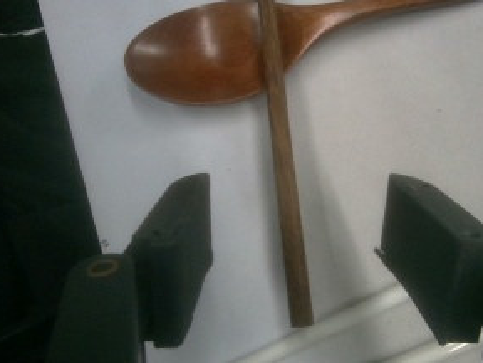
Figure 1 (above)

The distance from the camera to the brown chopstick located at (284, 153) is 131 millimetres.
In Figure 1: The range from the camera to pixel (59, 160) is 200 millimetres.
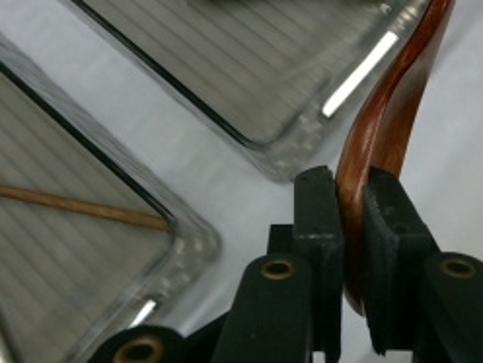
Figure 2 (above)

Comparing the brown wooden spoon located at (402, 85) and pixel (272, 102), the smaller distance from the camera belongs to the brown wooden spoon located at (402, 85).
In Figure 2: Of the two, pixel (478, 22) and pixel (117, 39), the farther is pixel (117, 39).
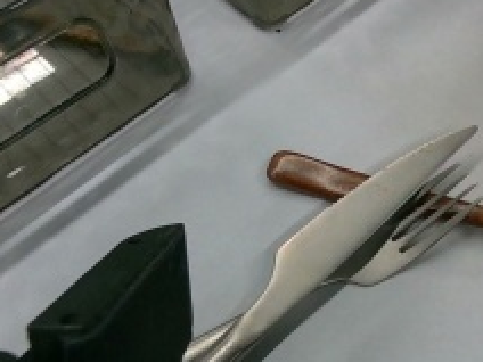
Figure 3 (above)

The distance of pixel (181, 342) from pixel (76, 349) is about 31 millimetres.
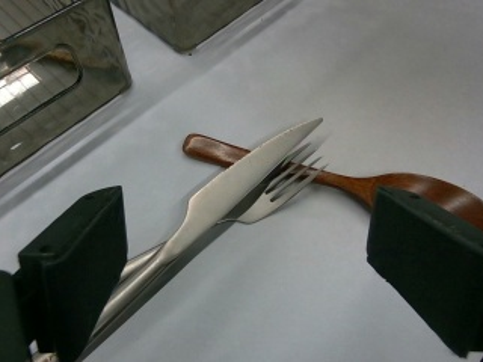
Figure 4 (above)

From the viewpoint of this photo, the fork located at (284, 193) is 203 millimetres away.
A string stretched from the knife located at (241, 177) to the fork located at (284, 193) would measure 30 millimetres.
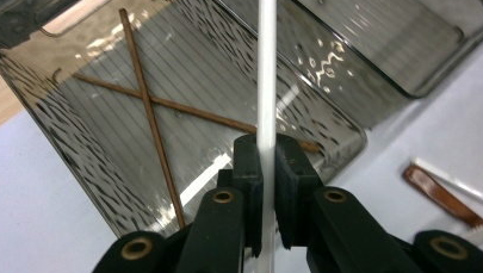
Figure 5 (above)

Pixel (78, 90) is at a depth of 260 millimetres.
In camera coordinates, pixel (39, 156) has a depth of 244 millimetres.
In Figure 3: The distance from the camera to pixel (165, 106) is 246 millimetres.
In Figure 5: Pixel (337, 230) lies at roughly 57 millimetres from the camera.
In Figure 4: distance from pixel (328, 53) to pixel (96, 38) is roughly 172 millimetres
